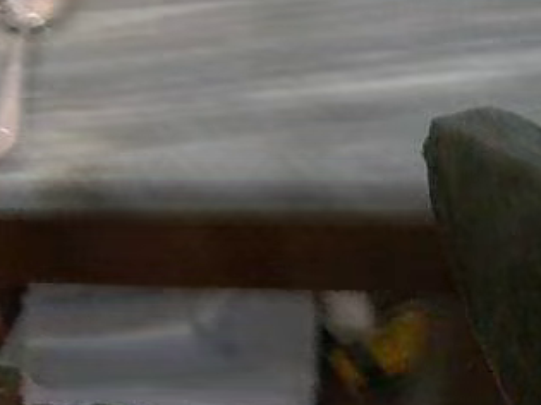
- What distance is the surface at (160,313) from the camera at? Give it in inches.
- The depth is 32.6 inches.
- Depth-wise, the surface at (9,203) or the surface at (279,16): which comes first?
- Should be the surface at (9,203).
- Distance of the surface at (9,203) relative to the surface at (21,7)? Give it in inches.
- Best guess: 5.9 inches.
